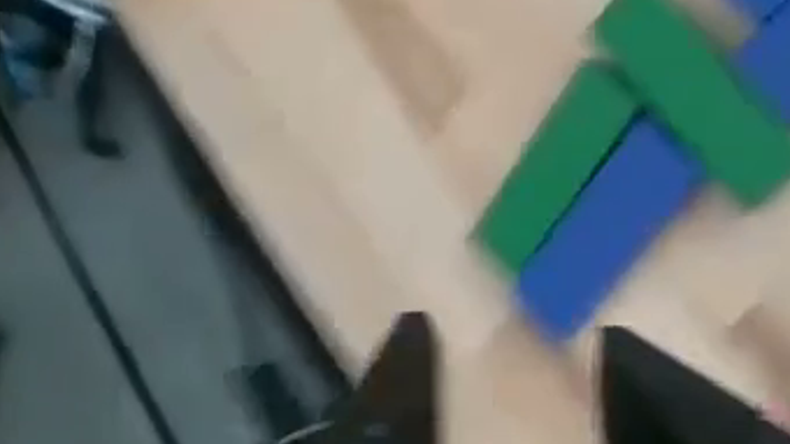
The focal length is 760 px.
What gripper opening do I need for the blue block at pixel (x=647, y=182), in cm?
Side to side, the width of the blue block at pixel (x=647, y=182) is about 2.6 cm.
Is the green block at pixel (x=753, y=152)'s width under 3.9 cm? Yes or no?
Yes.
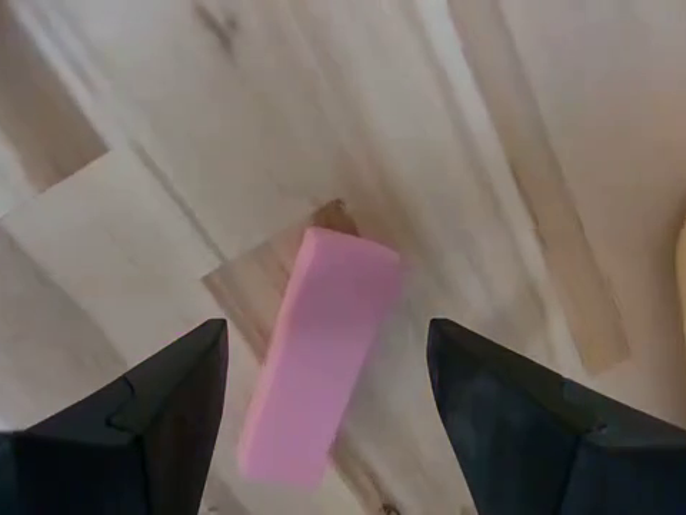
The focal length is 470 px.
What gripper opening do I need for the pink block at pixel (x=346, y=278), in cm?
Side to side, the width of the pink block at pixel (x=346, y=278) is about 2.5 cm.
